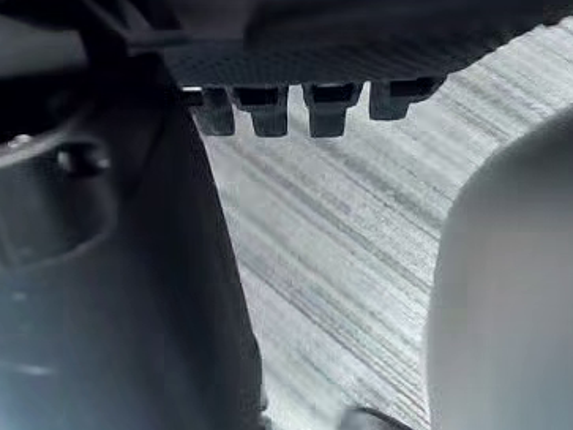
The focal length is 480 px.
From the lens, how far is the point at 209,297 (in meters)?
0.064

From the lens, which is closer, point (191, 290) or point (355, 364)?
point (191, 290)

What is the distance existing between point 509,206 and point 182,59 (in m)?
0.070

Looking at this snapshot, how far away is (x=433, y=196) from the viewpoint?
56.3 centimetres

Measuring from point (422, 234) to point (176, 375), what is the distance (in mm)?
536

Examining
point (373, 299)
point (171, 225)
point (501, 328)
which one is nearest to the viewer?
point (171, 225)

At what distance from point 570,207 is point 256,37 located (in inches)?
2.54

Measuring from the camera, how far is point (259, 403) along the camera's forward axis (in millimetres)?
81

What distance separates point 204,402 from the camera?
0.065 meters

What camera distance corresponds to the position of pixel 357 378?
596 mm

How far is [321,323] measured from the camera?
0.606 metres

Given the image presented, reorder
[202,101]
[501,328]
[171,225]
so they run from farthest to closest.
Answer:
[202,101] → [501,328] → [171,225]

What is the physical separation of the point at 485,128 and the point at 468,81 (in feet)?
0.189

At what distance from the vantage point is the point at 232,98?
0.114 metres

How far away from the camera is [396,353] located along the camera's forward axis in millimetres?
581

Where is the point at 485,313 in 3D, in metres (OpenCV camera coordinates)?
(0.038, 0.019, 0.092)

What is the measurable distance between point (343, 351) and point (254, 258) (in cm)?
16.3

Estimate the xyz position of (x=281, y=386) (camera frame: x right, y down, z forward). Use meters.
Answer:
(-0.006, 0.224, 0.625)

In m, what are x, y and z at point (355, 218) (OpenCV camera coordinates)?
(0.085, 0.005, 0.588)

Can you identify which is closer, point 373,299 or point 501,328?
point 501,328

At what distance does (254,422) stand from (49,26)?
64 millimetres

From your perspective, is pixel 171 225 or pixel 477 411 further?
pixel 477 411

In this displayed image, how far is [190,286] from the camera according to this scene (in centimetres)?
6.1
